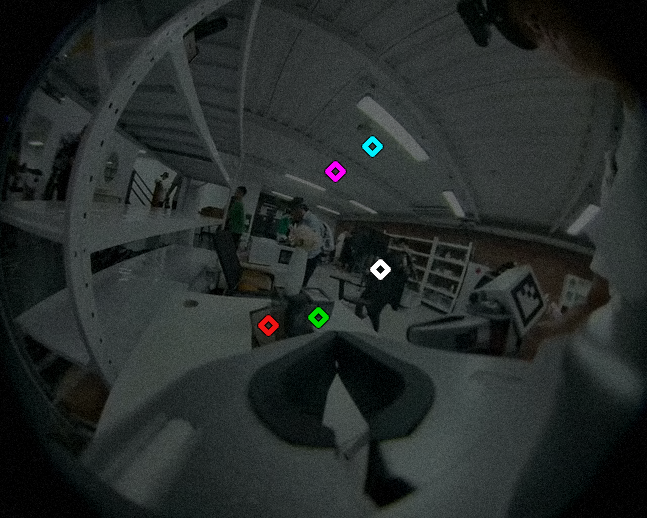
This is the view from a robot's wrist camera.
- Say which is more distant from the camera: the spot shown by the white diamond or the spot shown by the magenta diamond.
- The spot shown by the magenta diamond
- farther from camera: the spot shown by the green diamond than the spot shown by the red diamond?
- Yes
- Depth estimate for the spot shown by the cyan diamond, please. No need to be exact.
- 8 ft
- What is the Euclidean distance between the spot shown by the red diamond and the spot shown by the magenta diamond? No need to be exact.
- 14 ft
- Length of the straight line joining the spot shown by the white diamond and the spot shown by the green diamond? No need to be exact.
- 3 ft
